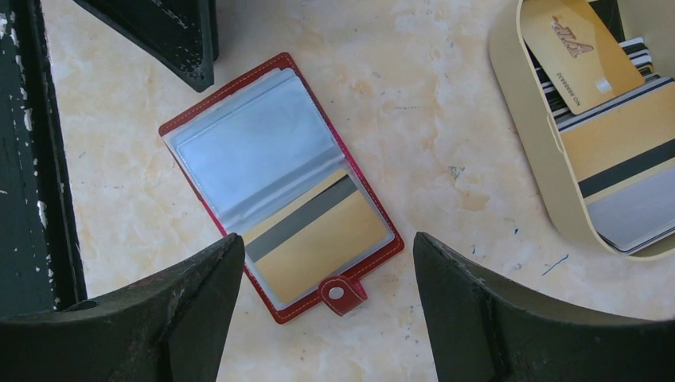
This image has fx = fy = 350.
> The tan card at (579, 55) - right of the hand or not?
Yes
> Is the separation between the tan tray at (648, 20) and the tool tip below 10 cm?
No
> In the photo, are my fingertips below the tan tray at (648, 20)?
Yes.
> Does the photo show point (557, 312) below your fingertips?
Yes.
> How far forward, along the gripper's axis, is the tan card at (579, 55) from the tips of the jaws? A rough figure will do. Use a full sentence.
Depth-wise, along the approach, the tan card at (579, 55) lies in front of the fingers by 13 cm.
